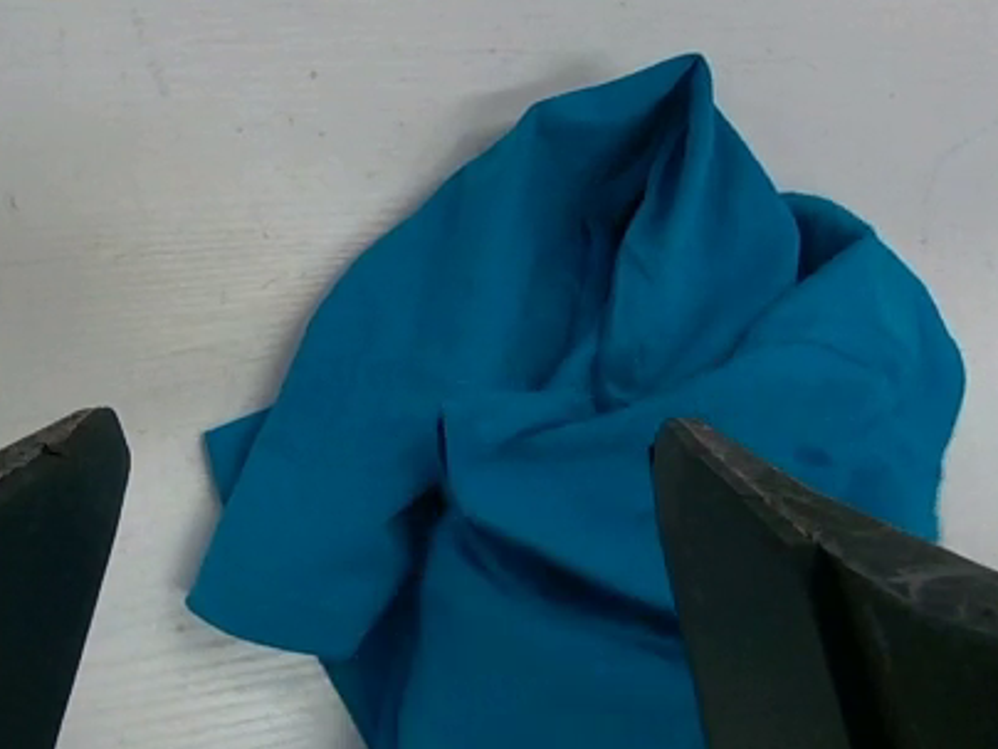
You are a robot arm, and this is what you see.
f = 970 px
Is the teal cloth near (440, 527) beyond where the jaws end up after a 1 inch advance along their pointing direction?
Yes.
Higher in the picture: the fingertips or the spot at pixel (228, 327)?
The spot at pixel (228, 327).
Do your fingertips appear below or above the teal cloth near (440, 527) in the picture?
Above.
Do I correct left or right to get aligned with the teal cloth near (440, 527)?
right
